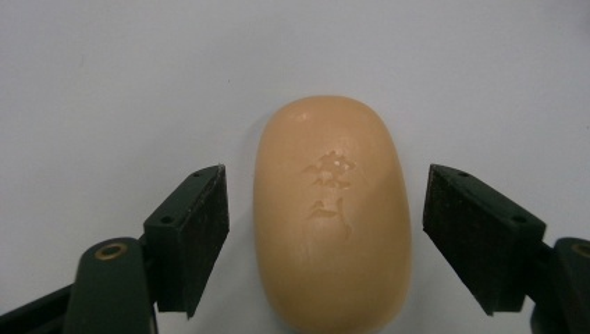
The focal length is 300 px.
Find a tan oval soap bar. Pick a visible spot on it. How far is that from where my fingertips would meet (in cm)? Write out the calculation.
Where the fingertips would meet: pixel (320, 187), depth ≈ 11.4 cm
Tan oval soap bar: pixel (333, 219), depth ≈ 10.6 cm
Ahead = object depth - fingertip depth = 10.6 - 11.4 = -0.8 cm
Right of the fingertips ≈ 0.4 cm
Down from the fingertips ≈ 1.1 cm
Distance = √(ahead² + right² + down²) = √((-0.8)² + 0.4² + 1.1²) = 1.4 cm
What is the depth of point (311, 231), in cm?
10.5
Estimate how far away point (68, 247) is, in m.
0.13
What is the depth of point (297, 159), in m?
0.12
